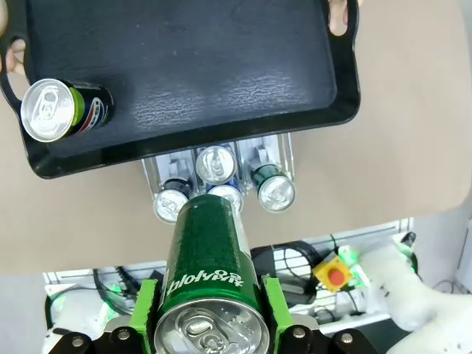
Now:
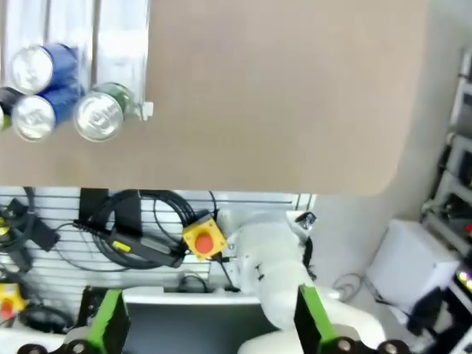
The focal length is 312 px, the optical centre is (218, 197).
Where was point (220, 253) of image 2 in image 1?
[347, 283]
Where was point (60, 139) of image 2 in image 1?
hidden
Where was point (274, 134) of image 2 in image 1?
[382, 176]
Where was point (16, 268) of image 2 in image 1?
hidden
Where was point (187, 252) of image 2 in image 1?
[317, 289]
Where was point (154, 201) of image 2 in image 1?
[284, 250]
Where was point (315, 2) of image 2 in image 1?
[389, 62]
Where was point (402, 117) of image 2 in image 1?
[468, 135]
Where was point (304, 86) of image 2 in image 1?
[397, 132]
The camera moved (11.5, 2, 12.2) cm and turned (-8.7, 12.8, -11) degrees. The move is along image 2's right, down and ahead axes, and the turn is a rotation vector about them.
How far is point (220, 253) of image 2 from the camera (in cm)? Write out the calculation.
In image 1: (347, 283)
Lens distortion: too large to triangulate
Depth by eye ~ 69.7 cm
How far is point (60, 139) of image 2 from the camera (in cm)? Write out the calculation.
In image 1: hidden, so can't triangulate
Depth by eye ~ 43.5 cm
